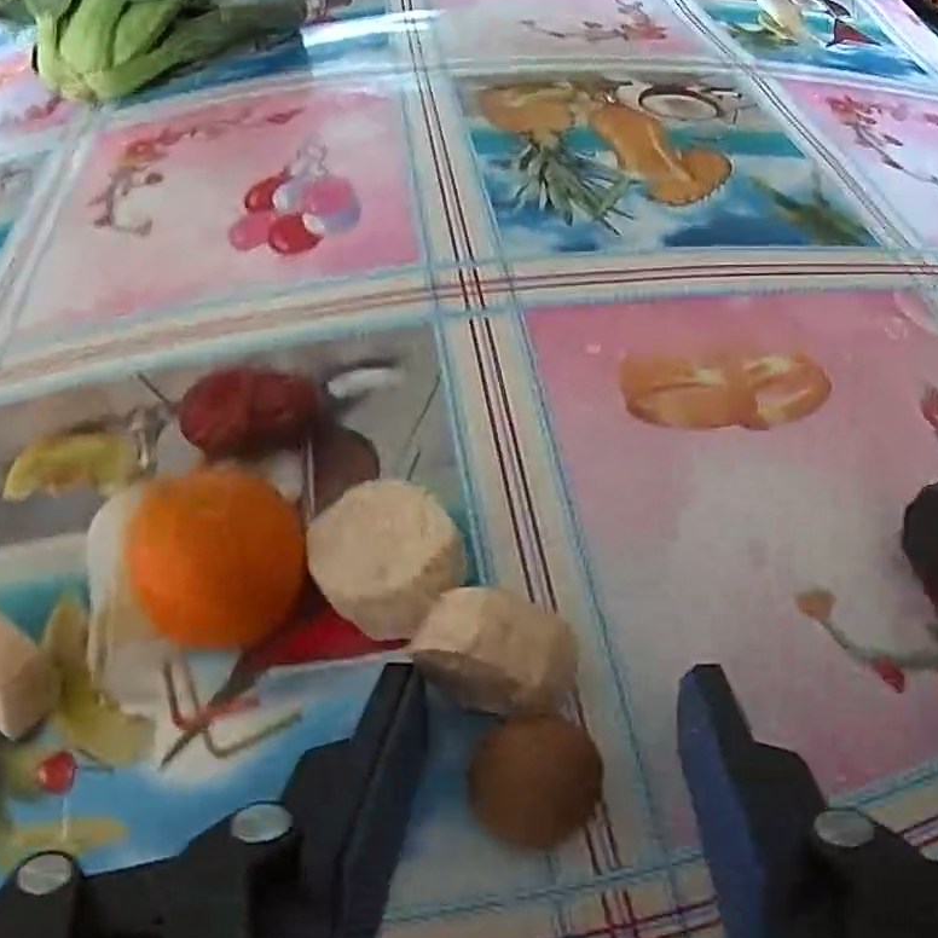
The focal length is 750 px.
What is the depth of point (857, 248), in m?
0.21
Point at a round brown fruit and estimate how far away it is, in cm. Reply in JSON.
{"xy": [539, 765], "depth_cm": 10.2}
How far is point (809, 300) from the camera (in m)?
0.19
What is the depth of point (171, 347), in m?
0.17
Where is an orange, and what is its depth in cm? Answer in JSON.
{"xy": [216, 553], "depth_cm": 11.3}
